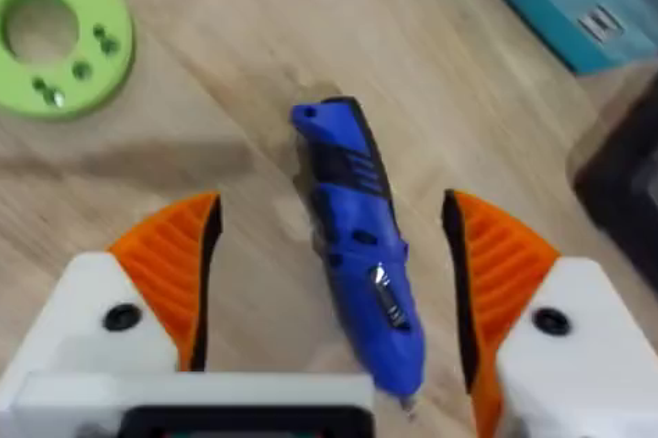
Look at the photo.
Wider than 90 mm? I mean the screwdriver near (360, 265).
No.
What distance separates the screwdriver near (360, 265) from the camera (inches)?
12.4 in.
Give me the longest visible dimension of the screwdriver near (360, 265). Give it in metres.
It's 0.206 m long.
